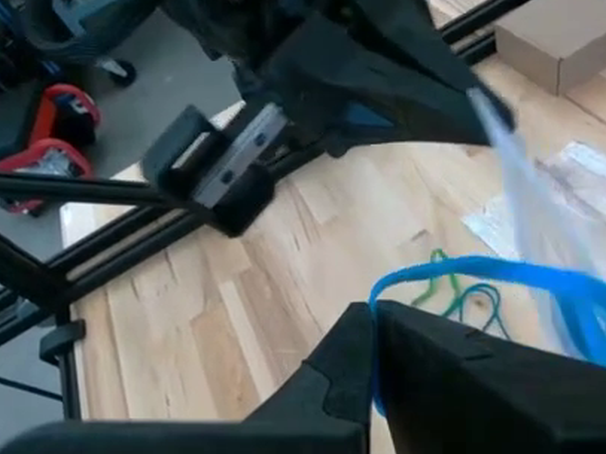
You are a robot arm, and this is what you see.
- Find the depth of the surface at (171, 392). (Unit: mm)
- 485 mm.
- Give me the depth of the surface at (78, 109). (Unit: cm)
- 201.7 cm.
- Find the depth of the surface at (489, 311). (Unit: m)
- 0.417 m.
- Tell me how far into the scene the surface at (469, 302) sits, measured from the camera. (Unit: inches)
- 16.9 in.
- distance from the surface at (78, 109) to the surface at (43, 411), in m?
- 1.185 m.
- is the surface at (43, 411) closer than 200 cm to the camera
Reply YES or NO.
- YES.
